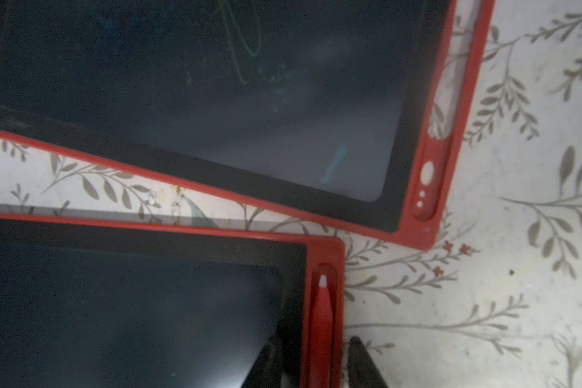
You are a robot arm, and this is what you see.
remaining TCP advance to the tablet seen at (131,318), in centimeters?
0.7 cm

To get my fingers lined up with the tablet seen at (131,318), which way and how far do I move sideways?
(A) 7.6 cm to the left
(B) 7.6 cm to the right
(A) 7.6 cm to the left

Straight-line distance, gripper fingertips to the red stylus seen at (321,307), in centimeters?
1.7 cm

